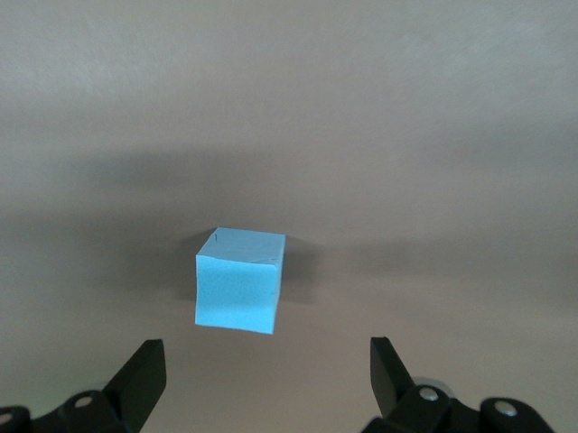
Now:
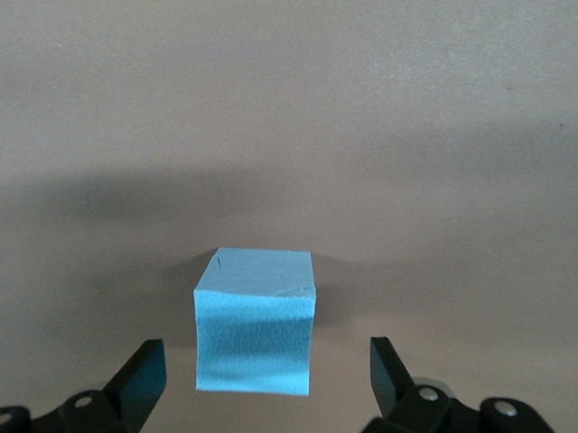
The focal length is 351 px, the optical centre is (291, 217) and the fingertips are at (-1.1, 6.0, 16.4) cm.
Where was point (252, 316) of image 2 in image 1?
[234, 276]
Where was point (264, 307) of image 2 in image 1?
[242, 270]
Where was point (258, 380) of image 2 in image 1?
[238, 320]
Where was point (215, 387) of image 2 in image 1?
[208, 323]
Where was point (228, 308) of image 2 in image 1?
[218, 269]
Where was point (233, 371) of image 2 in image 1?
[221, 313]
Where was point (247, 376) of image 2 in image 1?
[231, 317]
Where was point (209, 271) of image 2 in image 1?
[208, 243]
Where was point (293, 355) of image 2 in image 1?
[262, 304]
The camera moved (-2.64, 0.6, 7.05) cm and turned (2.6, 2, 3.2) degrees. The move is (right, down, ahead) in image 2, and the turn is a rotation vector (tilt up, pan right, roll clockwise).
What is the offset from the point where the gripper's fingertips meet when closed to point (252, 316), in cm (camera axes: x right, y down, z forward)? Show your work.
Same point in image 1: (234, 276)
Lens distortion: small
Without the rotation = (234, 276) rotated by (-2.6, -2, -3.2) degrees = (225, 296)
Disparity in x = 225 − 252 = -27 px
Pixels from centre = 225 − 291 = -66 px
Depth = (focal length × move right − pixels from centre × move ahead) ÷ disparity = (351 × (-2.64) − (-66) × 7.05) ÷ (-27) = (-926.64 − (-465.3)) ÷ (-27) = -461.34 ÷ (-27) = 17.1 cm
Right of the camera = (x − centre x) × depth ÷ focal length = (252 − 291) × 17.1 ÷ 351 = -1.9 cm
Down from the camera = (y − centre y) × depth ÷ focal length = (316 − 217) × 17.1 ÷ 351 = 4.8 cm
From the fingertips = (right, down, depth) − fingertips = (-1.9, 4.8, 17.1) − (-1.1, 6.0, 16.4) = (-0.8, -1.2, 0.7) cm
Would the fingertips close on that exact spot? maybe
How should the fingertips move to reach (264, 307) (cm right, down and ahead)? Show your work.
Same point in image 1: (242, 270)
Lens distortion: small
Without the rotation = (242, 270) rotated by (-2.6, -2, -3.2) degrees = (233, 290)
Disparity in x = 233 − 264 = -31 px
Pixels from centre = 233 − 291 = -58 px
Depth = (focal length × move right − pixels from centre × move ahead) ÷ disparity = (351 × (-2.64) − (-58) × 7.05) ÷ (-31) = (-926.64 − (-408.9)) ÷ (-31) = -517.74 ÷ (-31) = 16.7 cm
Right of the camera = (x − centre x) × depth ÷ focal length = (264 − 291) × 16.7 ÷ 351 = -1.3 cm
Down from the camera = (y − centre y) × depth ÷ focal length = (307 − 217) × 16.7 ÷ 351 = 4.3 cm
From the fingertips = (right, down, depth) − fingertips = (-1.3, 4.3, 16.7) − (-1.1, 6.0, 16.4) = (-0.2, -1.7, 0.3) cm
Would the fingertips close on that exact spot? maybe
